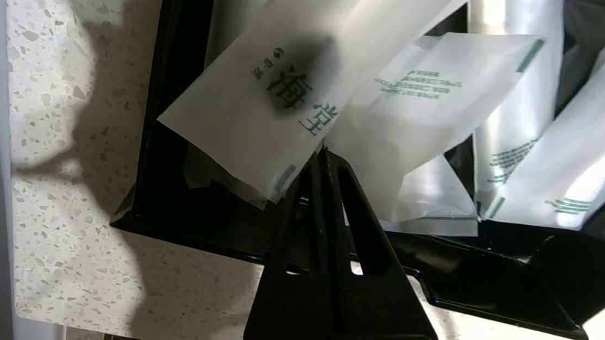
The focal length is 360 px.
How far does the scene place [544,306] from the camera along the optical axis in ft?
0.546

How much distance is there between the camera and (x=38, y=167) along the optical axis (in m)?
0.155

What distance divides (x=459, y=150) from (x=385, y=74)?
53mm

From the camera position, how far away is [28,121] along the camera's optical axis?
0.476ft

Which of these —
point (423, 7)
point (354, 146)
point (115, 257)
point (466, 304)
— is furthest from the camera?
point (115, 257)

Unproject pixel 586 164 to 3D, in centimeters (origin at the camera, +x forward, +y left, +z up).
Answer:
(13.9, -10.8, 0.2)

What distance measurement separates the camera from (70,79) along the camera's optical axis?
138 millimetres

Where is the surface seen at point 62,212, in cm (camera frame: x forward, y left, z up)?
(16.7, 11.6, -2.0)

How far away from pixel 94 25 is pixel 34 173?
0.075m

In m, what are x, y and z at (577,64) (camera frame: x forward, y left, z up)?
(0.133, -0.100, 0.038)

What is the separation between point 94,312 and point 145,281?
0.042 m

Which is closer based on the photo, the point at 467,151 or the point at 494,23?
the point at 494,23

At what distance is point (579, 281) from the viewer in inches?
6.54

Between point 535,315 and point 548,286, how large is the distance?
28mm

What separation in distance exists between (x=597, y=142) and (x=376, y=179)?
0.274 feet

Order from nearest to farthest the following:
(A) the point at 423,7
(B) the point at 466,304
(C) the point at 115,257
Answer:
(A) the point at 423,7 → (B) the point at 466,304 → (C) the point at 115,257

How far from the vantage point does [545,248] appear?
18.4 cm

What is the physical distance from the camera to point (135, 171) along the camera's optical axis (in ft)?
0.523

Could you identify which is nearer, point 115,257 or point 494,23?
point 494,23

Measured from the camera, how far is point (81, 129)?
0.148 metres

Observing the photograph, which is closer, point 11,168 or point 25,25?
point 25,25

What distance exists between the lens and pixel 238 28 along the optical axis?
0.370 ft

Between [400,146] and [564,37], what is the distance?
0.073 meters
